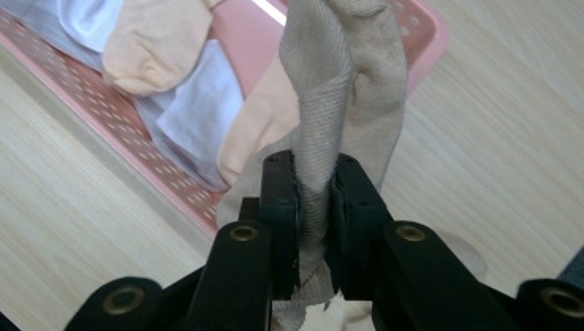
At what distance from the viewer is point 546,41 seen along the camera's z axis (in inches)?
12.74

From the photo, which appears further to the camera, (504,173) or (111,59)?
(504,173)

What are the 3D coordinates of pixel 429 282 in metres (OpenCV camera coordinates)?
(0.023, 0.019, 0.058)

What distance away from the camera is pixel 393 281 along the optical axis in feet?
0.214

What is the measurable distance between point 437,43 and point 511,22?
0.490 feet

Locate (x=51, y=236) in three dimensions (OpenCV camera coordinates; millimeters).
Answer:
(-211, 62, 292)

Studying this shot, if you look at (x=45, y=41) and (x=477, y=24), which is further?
(x=477, y=24)

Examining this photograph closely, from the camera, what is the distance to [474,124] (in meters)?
0.318

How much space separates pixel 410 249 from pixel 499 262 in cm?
30.7

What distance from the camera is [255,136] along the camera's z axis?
0.296m

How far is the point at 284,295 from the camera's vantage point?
81 mm

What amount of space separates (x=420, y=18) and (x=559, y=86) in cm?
18.1

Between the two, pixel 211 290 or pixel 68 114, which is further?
pixel 68 114

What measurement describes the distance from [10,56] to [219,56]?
0.189 metres

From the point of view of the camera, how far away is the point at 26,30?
0.262 metres

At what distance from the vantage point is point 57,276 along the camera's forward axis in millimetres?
292

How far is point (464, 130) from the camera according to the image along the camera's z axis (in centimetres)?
31.7
